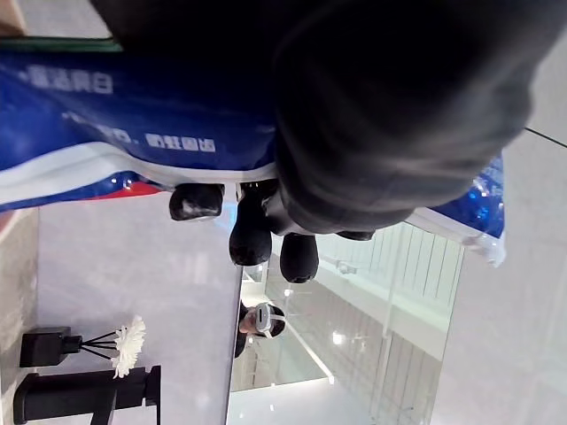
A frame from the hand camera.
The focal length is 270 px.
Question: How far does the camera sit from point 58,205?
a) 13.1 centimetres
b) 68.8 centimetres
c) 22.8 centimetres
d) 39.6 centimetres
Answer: d

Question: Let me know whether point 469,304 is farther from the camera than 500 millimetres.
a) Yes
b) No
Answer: a

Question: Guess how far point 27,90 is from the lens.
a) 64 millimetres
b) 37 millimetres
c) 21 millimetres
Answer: a

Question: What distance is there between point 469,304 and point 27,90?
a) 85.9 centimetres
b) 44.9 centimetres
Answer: a

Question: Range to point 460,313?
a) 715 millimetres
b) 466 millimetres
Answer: a

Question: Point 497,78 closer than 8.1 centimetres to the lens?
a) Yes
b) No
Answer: a

